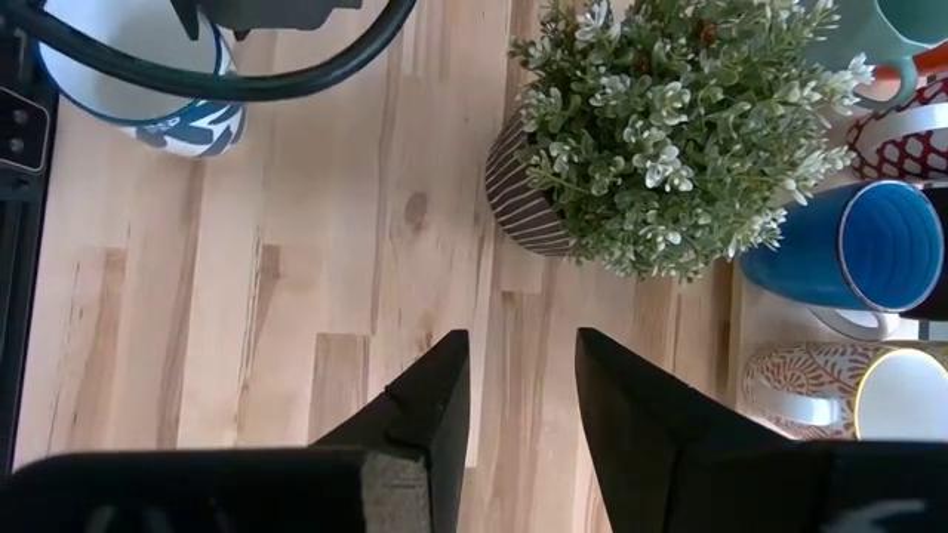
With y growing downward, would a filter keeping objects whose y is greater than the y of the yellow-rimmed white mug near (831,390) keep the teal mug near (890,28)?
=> no
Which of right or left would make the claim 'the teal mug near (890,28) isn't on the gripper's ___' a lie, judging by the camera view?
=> right
